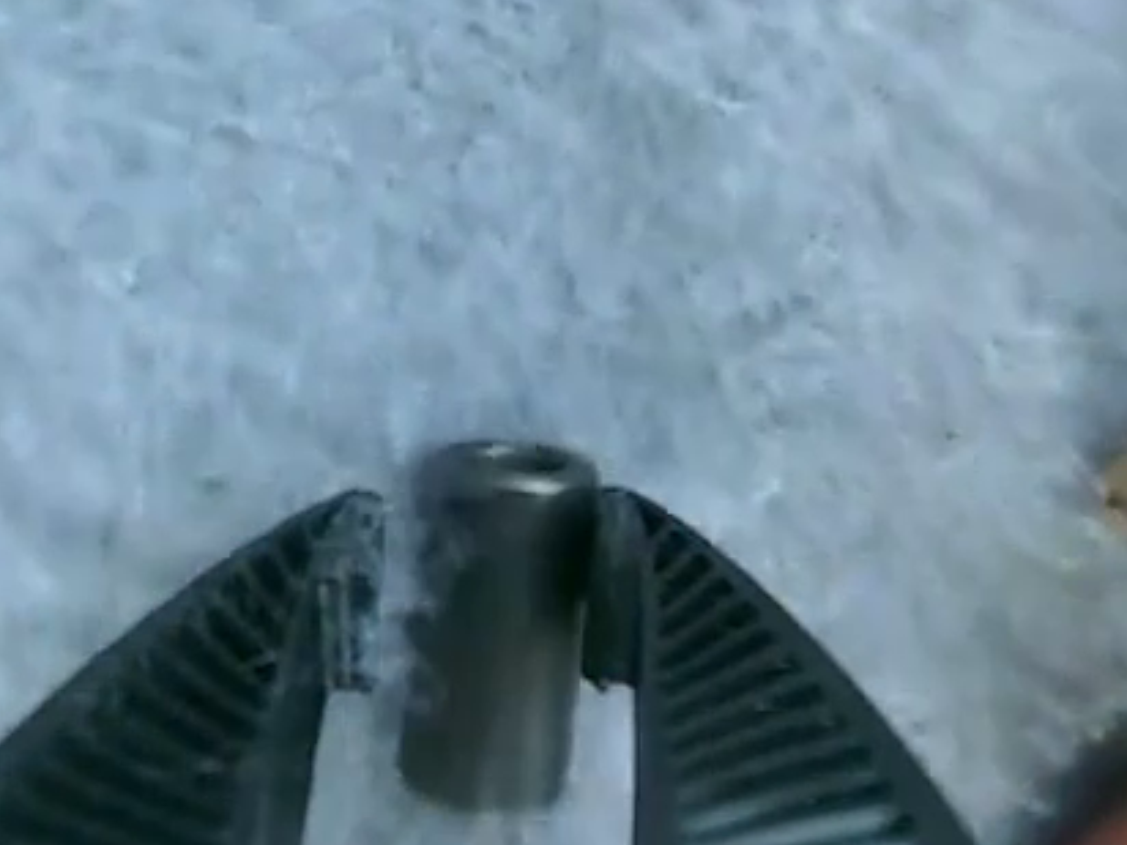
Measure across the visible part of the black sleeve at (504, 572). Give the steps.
True size ~ 3.6 cm
Opposite edges: (491, 806), (512, 441)
Size in the image = sqrt((512 - 491)**2 + (806 - 441)**2) = 366 px
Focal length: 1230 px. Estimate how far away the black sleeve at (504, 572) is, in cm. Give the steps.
Depth = focal length * true size / size in the image = 1230 * 3.6 / 366 = 12.1 cm
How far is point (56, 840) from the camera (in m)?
0.081
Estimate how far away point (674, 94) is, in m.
0.126
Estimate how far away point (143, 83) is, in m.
0.128
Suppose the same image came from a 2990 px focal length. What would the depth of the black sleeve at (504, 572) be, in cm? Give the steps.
Depth = focal length * true size / size in the image = 2990 * 3.6 / 366 = 29.4 cm
